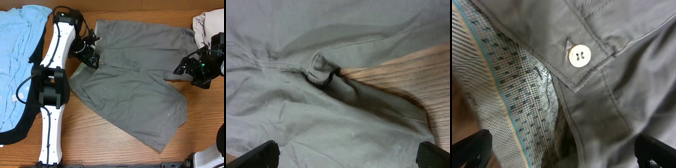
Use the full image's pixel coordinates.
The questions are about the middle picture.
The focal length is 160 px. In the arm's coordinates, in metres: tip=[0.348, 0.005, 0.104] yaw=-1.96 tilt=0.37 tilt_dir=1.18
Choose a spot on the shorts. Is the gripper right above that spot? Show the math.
Shorts: pixel (389, 120)
Spot straight below the gripper: (383, 82)
Offset right in the picture ≈ 0.014 m
Offset up in the picture ≈ -0.045 m
Picture right, in the arm's axes = (cos(yaw), sin(yaw)) = (cos(-1.96), sin(-1.96)) = (-0.379, -0.925)
Picture up, in the arm's axes = (-sin(yaw), cos(yaw)) = (0.925, -0.379)
Move = offset right · picture right + offset up · picture up = 0.014 · (-0.379, -0.925) + (-0.045) · (0.925, -0.379) = (-0.047, 0.004) m
Target = tip + move = (0.348, 0.005) + (-0.047, 0.004) = (0.301, 0.009) m
Length of the move = √((-0.047)² + 0.004²) = 0.047 m
Lined up (within 0.02 m)? 0.047 ≥ 0.02, so no
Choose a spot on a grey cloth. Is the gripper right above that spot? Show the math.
Grey cloth: pixel (338, 131)
Spot straight below the gripper: (383, 82)
Offset right in the picture ≈ -0.056 m
Offset up in the picture ≈ -0.085 m
Picture right, in the arm's axes = (cos(yaw), sin(yaw)) = (cos(-1.96), sin(-1.96)) = (-0.379, -0.925)
Picture up, in the arm's axes = (-sin(yaw), cos(yaw)) = (0.925, -0.379)
Move = offset right · picture right + offset up · picture up = -0.056 · (-0.379, -0.925) + (-0.085) · (0.925, -0.379) = (-0.057, 0.084) m
Target = tip + move = (0.348, 0.005) + (-0.057, 0.084) = (0.291, 0.089) m
Length of the move = √((-0.057)² + 0.084²) = 0.102 m
Lined up (within 0.02 m)? 0.102 ≥ 0.02, so no
